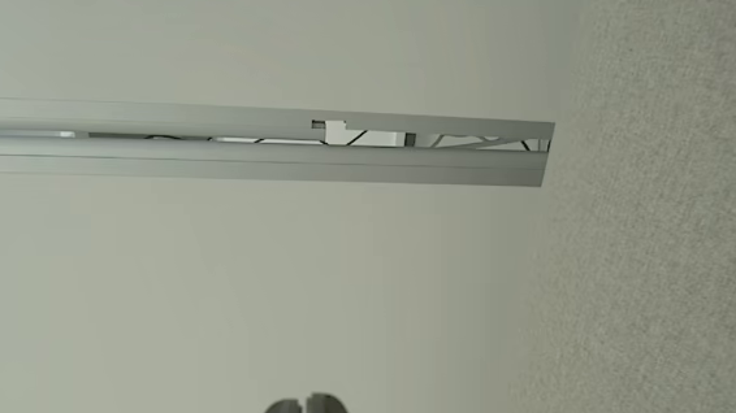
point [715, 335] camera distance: 21.4 cm
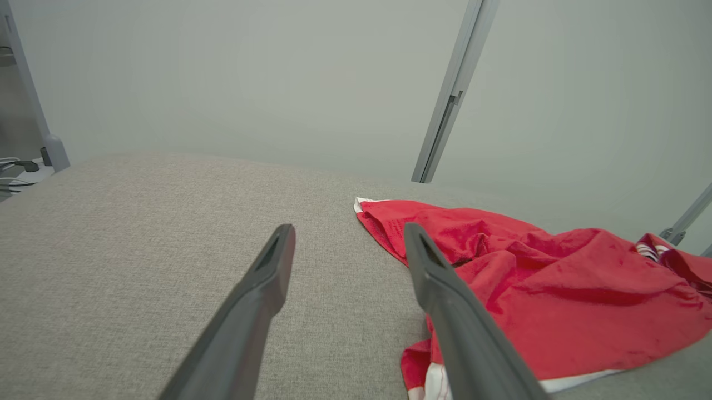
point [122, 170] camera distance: 35.6 cm
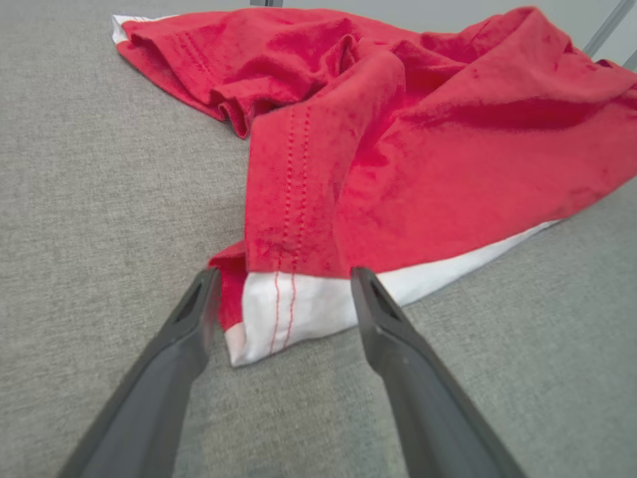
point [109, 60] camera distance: 17.9 cm
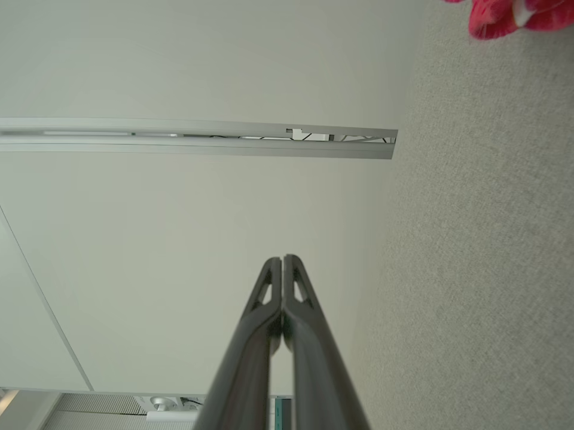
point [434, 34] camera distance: 28.6 cm
